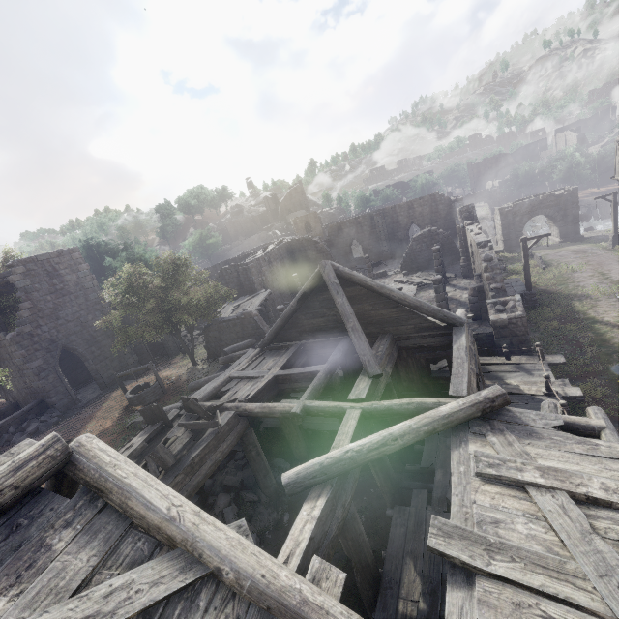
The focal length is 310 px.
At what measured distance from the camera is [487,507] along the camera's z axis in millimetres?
4680

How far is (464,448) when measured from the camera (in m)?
5.79

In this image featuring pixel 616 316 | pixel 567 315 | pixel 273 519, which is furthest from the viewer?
pixel 567 315

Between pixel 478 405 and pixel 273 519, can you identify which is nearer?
pixel 478 405

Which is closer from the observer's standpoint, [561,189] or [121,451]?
[121,451]

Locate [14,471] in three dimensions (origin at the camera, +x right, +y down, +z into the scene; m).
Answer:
(-3.28, 1.80, 3.43)

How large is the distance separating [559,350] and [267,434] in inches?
589

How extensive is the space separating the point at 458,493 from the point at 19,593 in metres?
5.56

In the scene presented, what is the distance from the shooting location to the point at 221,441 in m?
8.88

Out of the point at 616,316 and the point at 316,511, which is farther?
the point at 616,316

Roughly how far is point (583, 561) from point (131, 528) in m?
5.47

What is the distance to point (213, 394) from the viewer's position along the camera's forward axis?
11547mm

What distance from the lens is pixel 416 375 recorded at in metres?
12.2

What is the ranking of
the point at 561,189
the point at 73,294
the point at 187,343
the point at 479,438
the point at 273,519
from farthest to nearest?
the point at 561,189
the point at 187,343
the point at 73,294
the point at 273,519
the point at 479,438

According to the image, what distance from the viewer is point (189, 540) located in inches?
135

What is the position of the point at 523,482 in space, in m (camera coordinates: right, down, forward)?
(3.36, 2.71, 4.86)

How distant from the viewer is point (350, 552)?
644 cm

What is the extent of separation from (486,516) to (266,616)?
337 cm

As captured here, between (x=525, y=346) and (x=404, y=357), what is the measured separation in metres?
6.48

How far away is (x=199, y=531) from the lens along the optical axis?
347cm

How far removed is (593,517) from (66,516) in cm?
679

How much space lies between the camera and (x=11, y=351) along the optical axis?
60.3 feet

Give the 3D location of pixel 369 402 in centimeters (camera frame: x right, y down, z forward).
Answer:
(154, 238, 791)
